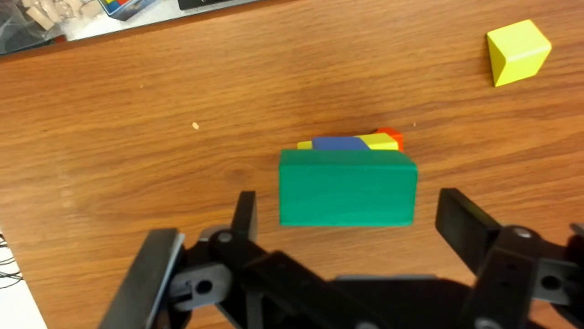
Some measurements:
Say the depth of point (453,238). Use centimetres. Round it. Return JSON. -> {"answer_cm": 15}
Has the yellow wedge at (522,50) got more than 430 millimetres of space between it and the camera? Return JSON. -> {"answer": false}
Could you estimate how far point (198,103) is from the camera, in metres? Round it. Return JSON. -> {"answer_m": 0.25}
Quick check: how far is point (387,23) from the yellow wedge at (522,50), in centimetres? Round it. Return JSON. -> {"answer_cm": 9}
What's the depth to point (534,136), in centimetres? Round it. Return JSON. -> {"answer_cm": 26}
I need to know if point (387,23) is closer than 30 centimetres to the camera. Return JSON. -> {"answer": true}
